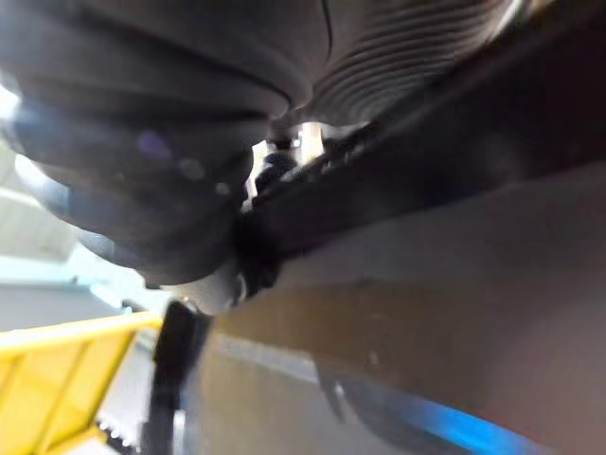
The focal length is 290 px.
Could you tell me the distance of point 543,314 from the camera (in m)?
0.046

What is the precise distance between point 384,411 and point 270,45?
105 millimetres

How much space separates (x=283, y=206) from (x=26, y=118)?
1.82 inches

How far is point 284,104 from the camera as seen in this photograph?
0.203 ft

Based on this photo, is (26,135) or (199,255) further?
(199,255)

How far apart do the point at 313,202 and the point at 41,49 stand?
49 millimetres

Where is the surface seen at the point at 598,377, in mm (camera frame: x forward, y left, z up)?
(42, -46, -21)

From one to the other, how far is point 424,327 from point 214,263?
0.173 ft

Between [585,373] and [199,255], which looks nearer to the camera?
[585,373]

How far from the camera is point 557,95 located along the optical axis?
4.4cm

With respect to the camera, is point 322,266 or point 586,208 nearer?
point 586,208

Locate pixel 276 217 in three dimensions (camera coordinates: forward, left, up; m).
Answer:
(0.071, 0.005, 0.005)

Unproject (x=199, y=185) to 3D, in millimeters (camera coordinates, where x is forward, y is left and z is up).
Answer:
(61, 21, 12)

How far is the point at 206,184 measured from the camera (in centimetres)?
6.2

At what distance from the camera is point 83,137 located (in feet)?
0.146

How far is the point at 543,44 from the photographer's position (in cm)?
3.8

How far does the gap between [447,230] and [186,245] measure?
57 millimetres

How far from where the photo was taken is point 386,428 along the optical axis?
0.093 meters

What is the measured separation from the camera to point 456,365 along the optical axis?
61mm

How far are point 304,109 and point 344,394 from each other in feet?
0.324

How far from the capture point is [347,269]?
6.9 centimetres
